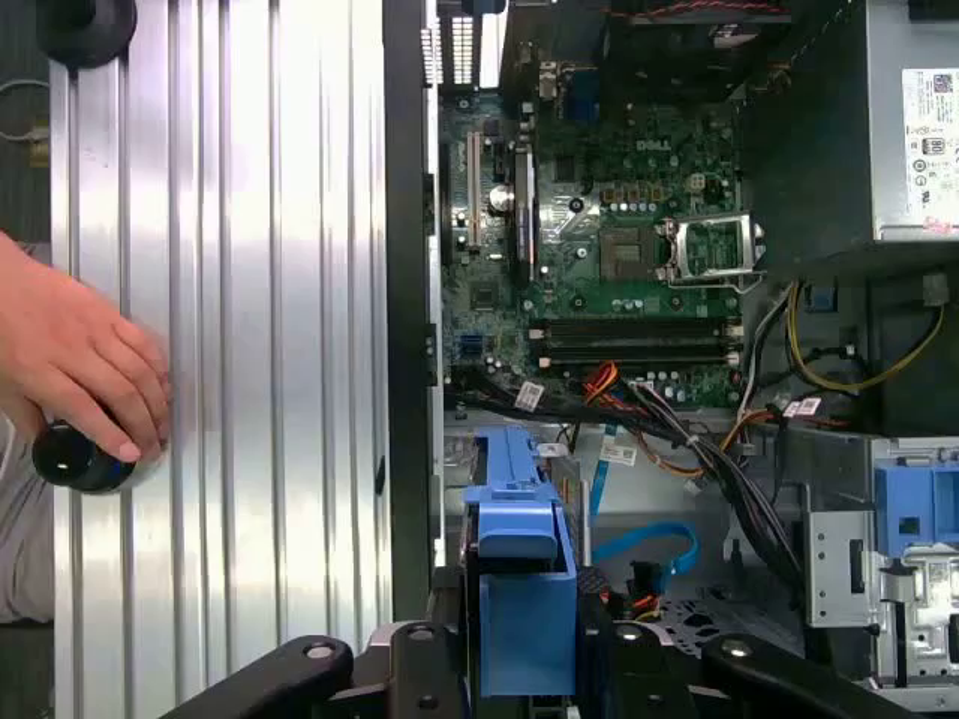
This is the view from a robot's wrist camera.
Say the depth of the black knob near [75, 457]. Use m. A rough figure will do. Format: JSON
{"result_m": 0.41}
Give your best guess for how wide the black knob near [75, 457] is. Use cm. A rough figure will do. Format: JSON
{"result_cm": 3}
